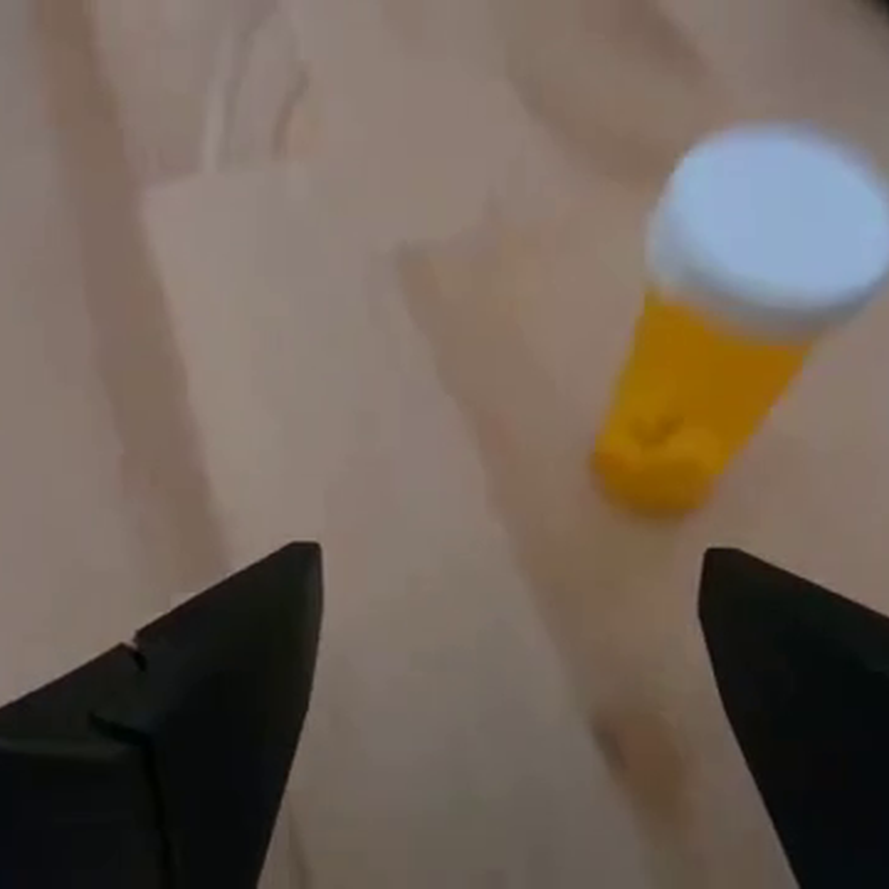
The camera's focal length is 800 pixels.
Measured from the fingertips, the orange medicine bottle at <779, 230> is 55 millimeters away.
